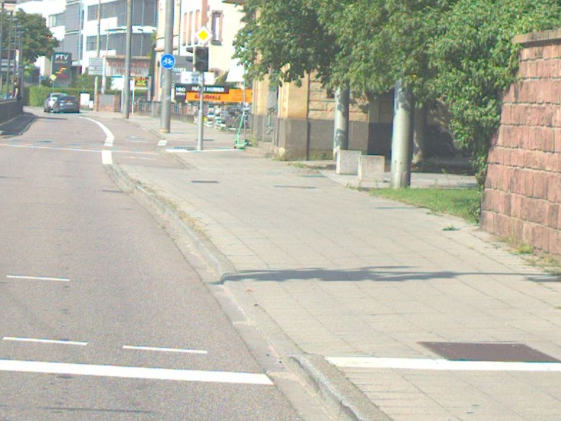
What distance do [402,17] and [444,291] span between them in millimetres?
23732

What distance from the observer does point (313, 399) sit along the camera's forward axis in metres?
12.7

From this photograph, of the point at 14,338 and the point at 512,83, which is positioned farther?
the point at 512,83

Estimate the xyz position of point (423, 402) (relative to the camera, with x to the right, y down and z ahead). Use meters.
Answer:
(0.68, 0.91, 11.94)

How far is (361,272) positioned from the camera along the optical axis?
69.0 ft

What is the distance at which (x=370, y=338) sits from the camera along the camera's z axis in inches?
632

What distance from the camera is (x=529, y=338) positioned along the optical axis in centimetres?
1563

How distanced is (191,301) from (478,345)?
385 centimetres

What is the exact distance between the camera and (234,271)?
72.1 ft

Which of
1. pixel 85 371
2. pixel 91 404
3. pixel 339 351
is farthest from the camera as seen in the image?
pixel 339 351

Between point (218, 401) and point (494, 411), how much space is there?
1635 millimetres

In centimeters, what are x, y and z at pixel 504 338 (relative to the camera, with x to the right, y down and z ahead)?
(141, 80, 1581)

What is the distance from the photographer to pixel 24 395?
12.3 metres

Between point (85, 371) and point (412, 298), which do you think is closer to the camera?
point (85, 371)

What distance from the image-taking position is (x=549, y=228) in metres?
23.6

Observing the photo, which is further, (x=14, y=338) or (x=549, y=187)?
(x=549, y=187)

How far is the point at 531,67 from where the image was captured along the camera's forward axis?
79.9ft

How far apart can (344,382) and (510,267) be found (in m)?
9.56

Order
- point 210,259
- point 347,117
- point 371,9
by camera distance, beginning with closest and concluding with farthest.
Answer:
point 210,259, point 371,9, point 347,117

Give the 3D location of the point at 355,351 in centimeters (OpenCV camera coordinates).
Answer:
(45, 83, 1491)

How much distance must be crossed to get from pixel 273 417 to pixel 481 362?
237cm

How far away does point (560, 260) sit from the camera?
2277 cm

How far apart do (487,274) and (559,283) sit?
34.4 inches
